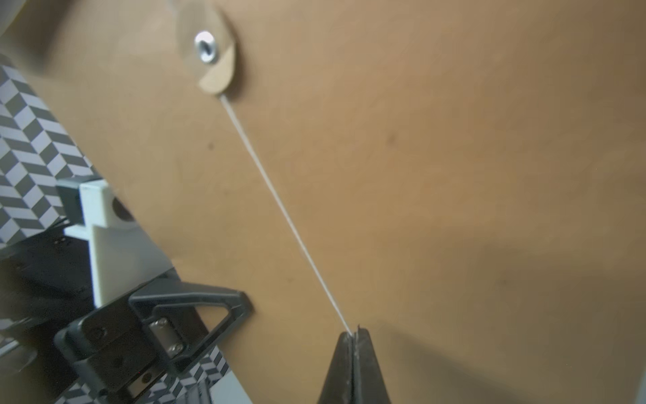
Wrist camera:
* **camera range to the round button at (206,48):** 88 mm
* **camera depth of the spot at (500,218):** 75 mm
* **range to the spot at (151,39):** 94 mm
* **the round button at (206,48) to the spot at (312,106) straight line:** 48 mm
